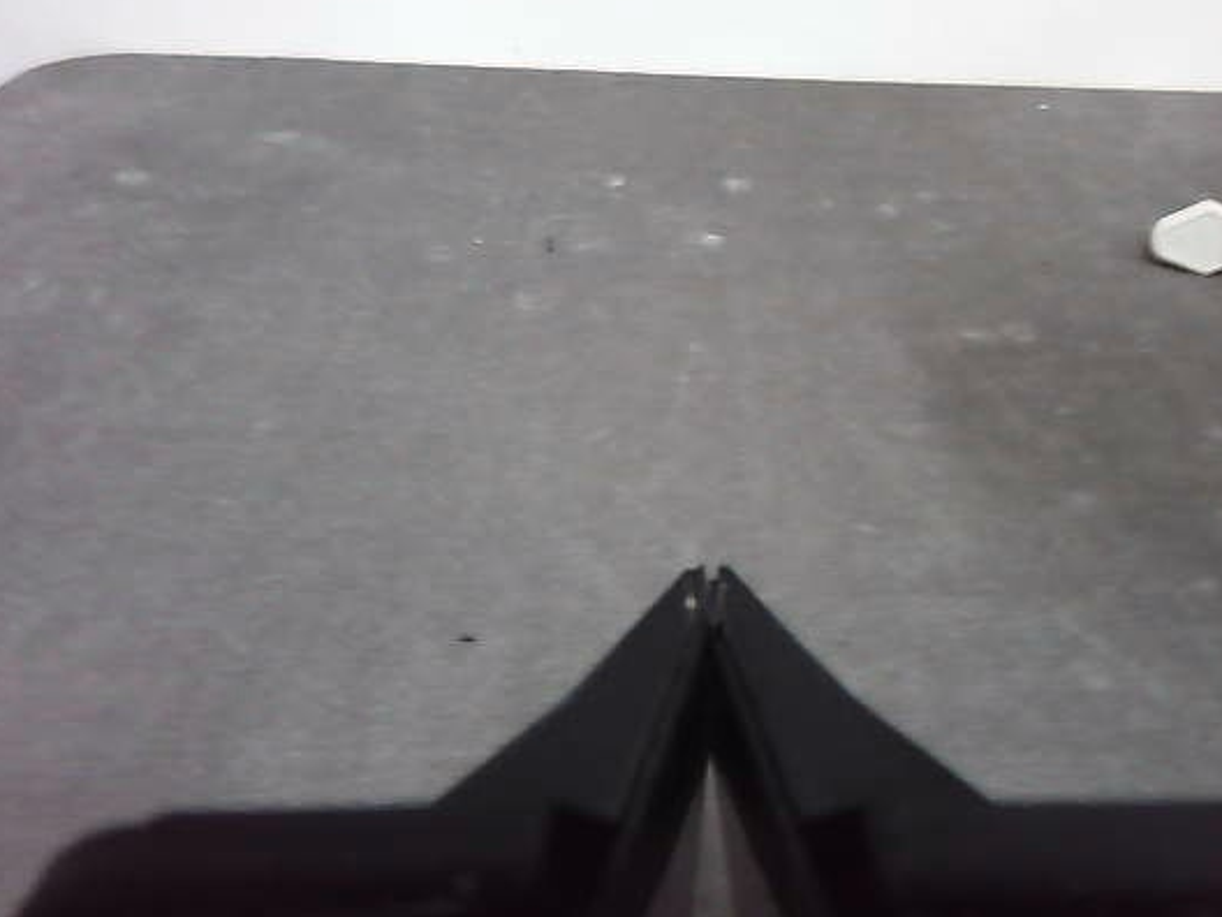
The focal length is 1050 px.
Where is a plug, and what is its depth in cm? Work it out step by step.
Location: (1195, 237)
Edges: (1186, 269), (1209, 199)
Apparent size = √((1209 − 1186)² + (269 − 199)²) = 74 px
Actual size ≈ 3.4 cm
Depth = focal length × actual size ÷ apparent size = 1050 × 3.4 ÷ 74 = 48.2 cm
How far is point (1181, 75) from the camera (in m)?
0.745
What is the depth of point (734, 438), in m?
0.366
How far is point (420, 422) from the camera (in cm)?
36.3
